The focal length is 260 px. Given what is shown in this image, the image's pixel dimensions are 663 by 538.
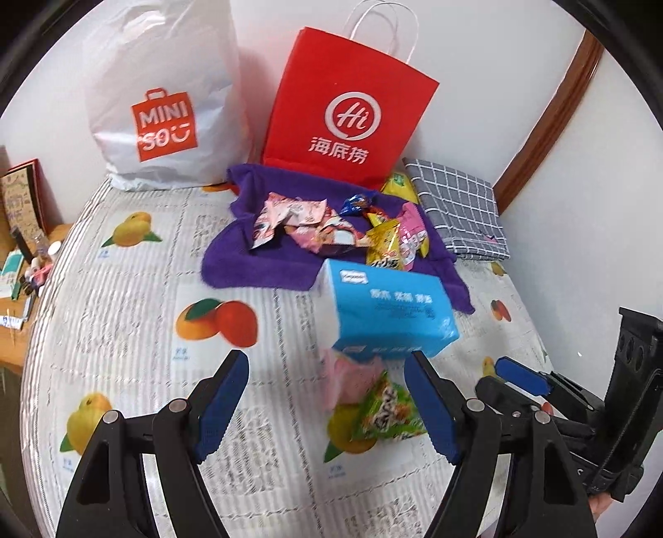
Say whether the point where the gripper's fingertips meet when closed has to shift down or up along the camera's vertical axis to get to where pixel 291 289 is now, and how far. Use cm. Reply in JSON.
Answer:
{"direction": "up", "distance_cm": 3.3}

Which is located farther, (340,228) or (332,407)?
(340,228)

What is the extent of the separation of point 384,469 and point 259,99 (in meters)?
0.561

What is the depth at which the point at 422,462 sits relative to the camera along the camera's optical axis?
8.10 inches

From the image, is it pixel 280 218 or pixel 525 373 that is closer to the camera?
pixel 525 373

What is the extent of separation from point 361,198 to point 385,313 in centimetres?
23.6

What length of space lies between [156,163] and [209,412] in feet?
1.139

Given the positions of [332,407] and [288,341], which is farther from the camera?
[288,341]

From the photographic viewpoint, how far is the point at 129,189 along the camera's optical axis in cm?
28.2

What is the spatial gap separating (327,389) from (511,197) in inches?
31.35

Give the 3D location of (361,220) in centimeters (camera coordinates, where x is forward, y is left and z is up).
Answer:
(41.2, -5.7, 11.2)

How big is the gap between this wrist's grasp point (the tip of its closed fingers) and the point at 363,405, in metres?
0.121

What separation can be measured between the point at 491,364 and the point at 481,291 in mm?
166

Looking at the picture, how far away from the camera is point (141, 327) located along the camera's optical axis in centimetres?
19.5

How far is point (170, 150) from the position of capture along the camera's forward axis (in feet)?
0.847

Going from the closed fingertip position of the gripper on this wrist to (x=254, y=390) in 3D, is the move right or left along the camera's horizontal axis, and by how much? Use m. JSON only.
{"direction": "left", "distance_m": 0.063}

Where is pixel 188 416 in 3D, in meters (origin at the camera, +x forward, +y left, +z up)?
(0.065, 0.044, -0.041)

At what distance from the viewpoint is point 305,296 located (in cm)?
28.8

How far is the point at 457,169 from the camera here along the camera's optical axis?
0.565 metres

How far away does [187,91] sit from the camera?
0.199 m

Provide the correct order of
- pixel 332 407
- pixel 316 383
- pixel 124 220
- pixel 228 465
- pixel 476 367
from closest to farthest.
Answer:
1. pixel 228 465
2. pixel 332 407
3. pixel 316 383
4. pixel 124 220
5. pixel 476 367

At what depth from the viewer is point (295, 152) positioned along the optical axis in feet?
1.185

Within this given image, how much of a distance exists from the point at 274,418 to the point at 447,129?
2.116 ft

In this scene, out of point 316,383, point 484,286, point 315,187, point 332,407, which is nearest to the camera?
point 332,407

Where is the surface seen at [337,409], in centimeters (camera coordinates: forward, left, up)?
(22.1, -1.0, -11.5)

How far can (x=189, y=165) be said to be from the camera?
0.955 ft

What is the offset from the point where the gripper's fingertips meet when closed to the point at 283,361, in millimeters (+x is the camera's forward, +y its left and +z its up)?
(104, 41, -36)
